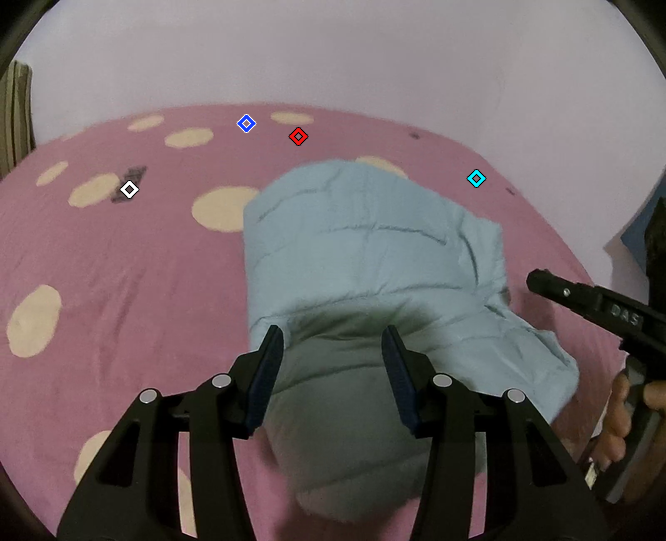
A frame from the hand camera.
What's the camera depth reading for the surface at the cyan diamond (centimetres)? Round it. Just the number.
63
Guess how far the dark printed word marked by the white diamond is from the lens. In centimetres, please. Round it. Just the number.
28
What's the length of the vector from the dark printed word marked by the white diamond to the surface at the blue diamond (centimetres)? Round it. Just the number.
33
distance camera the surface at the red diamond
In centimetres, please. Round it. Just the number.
48
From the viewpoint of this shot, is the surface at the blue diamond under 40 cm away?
no
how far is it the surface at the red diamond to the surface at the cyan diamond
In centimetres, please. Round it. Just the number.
51
